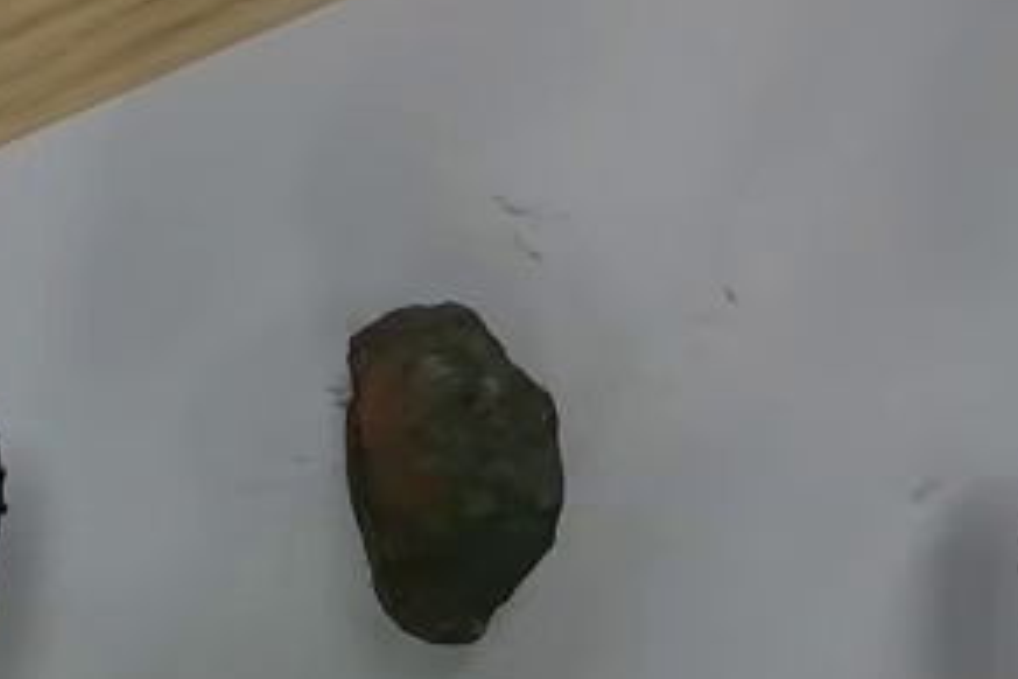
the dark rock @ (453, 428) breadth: 0.019 m
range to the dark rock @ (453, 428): 0.117 m
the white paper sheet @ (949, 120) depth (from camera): 0.124 m
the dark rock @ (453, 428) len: 0.030 m
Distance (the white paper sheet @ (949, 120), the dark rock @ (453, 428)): 0.054 m
